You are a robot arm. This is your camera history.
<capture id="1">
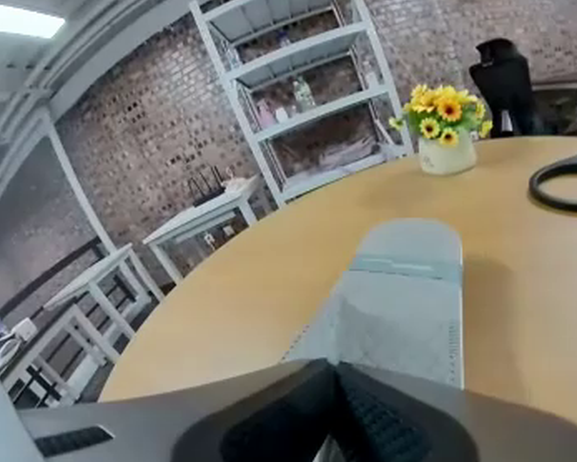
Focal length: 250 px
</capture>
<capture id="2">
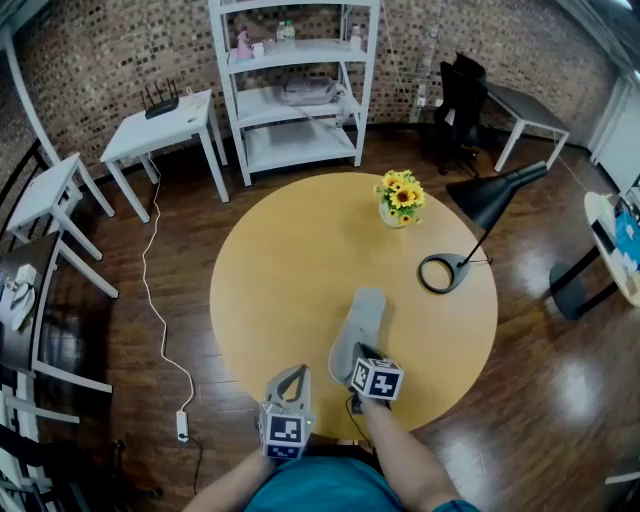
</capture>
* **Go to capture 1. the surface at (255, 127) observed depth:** 214 cm
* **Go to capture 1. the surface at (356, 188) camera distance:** 64 cm
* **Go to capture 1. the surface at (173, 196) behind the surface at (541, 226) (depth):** 237 cm
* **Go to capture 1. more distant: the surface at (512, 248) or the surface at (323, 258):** the surface at (323, 258)
